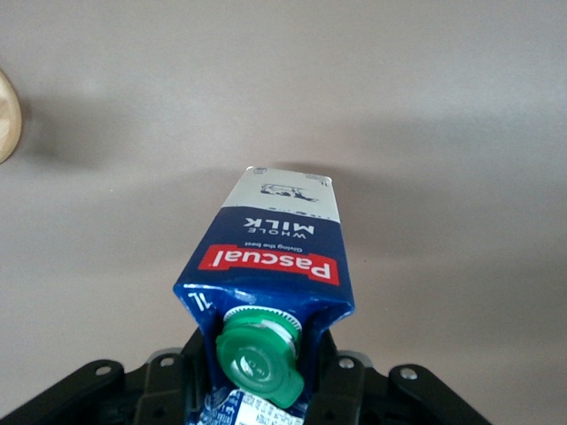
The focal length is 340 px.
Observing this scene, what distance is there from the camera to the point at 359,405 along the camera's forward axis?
0.323ft

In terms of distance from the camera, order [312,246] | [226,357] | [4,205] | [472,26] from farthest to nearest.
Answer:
[4,205] > [472,26] > [312,246] > [226,357]

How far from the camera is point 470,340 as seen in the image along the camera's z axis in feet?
1.439

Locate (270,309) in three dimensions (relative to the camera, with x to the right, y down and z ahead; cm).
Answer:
(-0.6, 3.4, 12.4)

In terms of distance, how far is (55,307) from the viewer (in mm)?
428

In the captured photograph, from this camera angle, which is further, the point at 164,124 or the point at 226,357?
the point at 164,124

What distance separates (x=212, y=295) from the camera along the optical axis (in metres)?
0.123

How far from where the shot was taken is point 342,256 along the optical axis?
5.82 inches

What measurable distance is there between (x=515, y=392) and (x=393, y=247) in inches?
10.84

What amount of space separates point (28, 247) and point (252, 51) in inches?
13.71

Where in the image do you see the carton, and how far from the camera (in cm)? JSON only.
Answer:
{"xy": [275, 257], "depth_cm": 14.1}

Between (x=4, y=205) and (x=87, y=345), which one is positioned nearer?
(x=4, y=205)

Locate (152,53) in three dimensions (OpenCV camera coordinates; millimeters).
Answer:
(-138, -169, 353)

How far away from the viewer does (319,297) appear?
12.2 centimetres

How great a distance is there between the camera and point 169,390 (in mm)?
96

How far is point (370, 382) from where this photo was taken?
4.43 inches

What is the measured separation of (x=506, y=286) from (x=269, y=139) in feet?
1.109

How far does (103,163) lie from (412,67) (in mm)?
351
